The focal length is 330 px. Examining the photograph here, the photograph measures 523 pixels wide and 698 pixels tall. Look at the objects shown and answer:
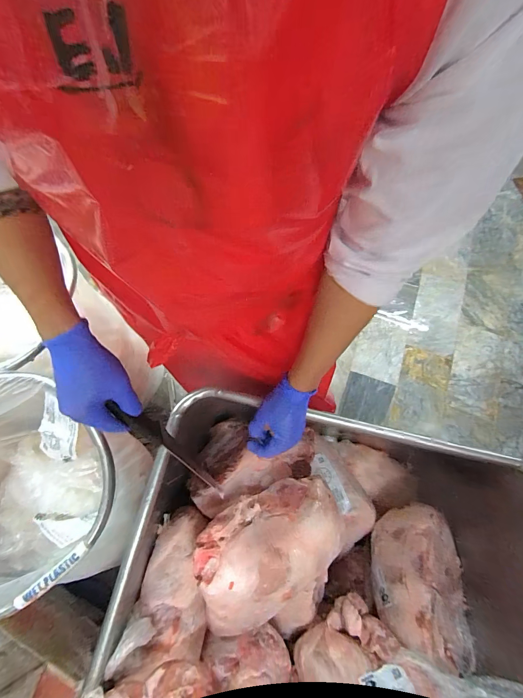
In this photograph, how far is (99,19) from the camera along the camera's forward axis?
11.7cm

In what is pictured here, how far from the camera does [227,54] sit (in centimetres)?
13.2

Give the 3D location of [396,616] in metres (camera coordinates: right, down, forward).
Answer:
(0.276, 0.547, 0.667)

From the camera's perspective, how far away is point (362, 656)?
1.981 ft

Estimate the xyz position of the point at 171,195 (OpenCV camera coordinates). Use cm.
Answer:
(-5.2, -8.9, 18.9)

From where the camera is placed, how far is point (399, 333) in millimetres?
1444

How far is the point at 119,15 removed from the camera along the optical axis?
0.384ft

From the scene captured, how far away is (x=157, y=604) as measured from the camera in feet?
1.830

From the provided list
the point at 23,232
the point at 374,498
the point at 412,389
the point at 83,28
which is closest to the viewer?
the point at 83,28

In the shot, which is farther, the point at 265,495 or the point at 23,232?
the point at 265,495

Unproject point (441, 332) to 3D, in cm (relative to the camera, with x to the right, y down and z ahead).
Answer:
(78.3, -7.1, 141.9)

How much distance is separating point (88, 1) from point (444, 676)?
0.883m

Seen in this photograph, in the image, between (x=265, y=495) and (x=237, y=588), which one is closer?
(x=237, y=588)

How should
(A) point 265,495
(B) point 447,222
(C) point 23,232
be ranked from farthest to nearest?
(A) point 265,495 → (C) point 23,232 → (B) point 447,222

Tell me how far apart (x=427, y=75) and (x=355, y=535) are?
36.90 inches

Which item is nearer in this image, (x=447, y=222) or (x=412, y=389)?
(x=447, y=222)

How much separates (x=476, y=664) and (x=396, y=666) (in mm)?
165

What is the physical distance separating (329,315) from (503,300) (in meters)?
1.460

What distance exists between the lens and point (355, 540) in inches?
33.50

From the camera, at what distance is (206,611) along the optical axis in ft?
1.931

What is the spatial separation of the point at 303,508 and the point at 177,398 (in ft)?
2.678

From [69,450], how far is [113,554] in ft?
0.734

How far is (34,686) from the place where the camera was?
61.8 cm
